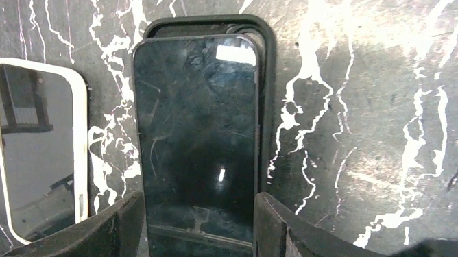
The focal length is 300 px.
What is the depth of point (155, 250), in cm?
19.8
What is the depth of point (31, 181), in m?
0.237
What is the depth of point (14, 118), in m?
0.219
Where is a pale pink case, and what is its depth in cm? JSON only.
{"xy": [82, 133], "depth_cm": 20.6}
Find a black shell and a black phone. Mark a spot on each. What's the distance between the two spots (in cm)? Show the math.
Black shell: at (268, 78), depth ≈ 15.3 cm
Black phone: at (197, 133), depth ≈ 16.7 cm
Difference in the image plane ≈ 4.6 cm
Depth difference = 16.7 − 15.3 = 1.4 cm
Distance = √(difference in the image plane² + depth difference²) = √(4.6² + 1.4²) = 4.8 cm
